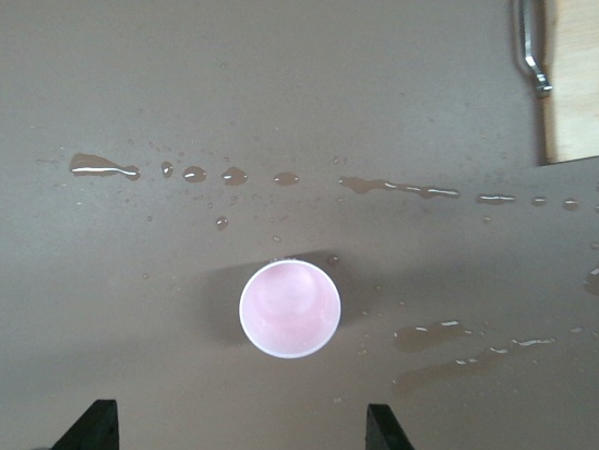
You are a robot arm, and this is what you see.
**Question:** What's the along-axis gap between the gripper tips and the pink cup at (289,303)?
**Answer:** 238mm more.

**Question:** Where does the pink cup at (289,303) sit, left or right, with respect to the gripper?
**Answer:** The pink cup at (289,303)? right.

